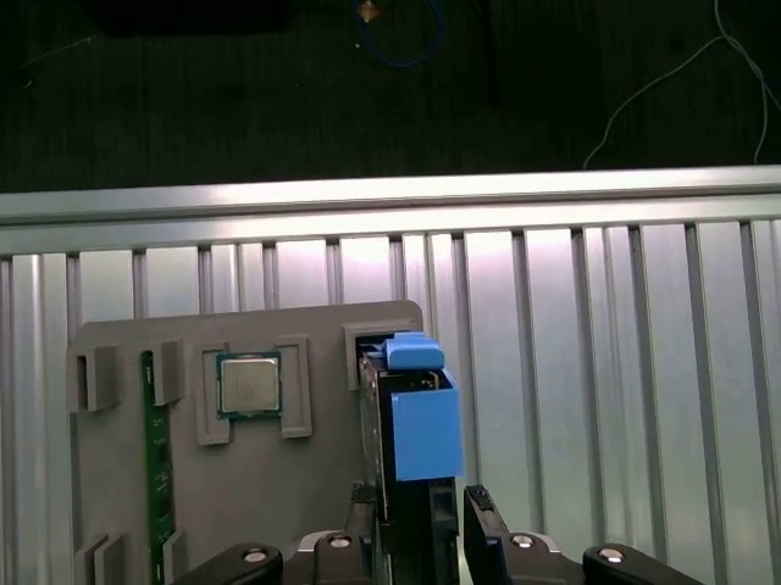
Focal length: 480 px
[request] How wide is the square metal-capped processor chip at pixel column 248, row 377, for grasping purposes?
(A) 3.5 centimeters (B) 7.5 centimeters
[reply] A
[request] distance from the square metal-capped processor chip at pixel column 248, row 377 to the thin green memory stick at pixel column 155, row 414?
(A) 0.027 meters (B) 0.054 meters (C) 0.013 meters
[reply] B
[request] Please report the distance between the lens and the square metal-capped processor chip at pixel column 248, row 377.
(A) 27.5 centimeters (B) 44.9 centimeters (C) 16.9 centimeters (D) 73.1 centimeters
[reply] A
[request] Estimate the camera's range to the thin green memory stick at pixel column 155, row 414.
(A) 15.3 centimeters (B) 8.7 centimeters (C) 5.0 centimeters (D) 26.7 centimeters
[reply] D
